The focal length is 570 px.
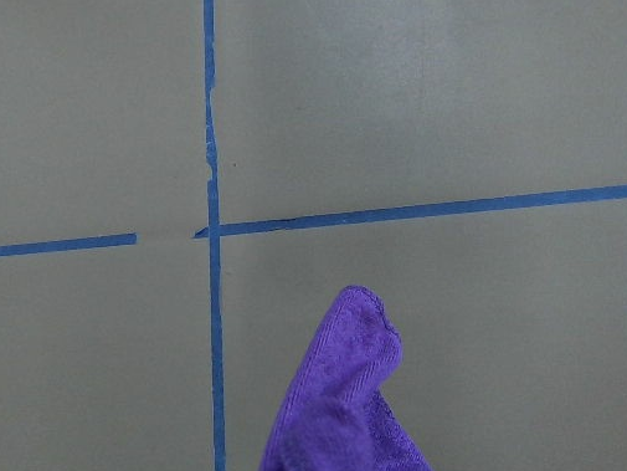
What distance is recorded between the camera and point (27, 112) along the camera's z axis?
1.760 ft

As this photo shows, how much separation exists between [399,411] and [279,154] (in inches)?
9.03

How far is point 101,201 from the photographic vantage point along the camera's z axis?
0.510m

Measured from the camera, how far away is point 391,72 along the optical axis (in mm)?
486

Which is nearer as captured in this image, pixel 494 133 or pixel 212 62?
pixel 494 133

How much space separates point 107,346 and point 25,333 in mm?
81

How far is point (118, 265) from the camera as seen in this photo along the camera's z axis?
49.8 cm

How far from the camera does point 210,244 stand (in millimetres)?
489

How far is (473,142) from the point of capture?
46.7 cm

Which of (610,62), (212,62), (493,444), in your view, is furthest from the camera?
(212,62)

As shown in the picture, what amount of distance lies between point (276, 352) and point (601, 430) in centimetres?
24.4

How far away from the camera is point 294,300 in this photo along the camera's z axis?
1.542 feet

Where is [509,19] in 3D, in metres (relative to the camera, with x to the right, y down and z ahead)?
(0.161, -0.178, 0.477)

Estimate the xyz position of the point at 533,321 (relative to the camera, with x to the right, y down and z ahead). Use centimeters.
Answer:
(16.4, 6.4, 43.9)

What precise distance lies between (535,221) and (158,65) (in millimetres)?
354

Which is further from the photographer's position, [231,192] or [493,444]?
[231,192]

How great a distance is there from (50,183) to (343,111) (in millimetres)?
277

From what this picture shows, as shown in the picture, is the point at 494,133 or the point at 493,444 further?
the point at 494,133

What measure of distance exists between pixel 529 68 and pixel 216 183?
0.901 ft

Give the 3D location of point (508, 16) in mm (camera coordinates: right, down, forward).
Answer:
(160, -180, 477)

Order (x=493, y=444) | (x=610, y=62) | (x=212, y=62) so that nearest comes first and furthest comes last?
1. (x=493, y=444)
2. (x=610, y=62)
3. (x=212, y=62)

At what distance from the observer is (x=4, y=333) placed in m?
0.506

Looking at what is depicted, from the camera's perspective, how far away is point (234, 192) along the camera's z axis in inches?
19.39
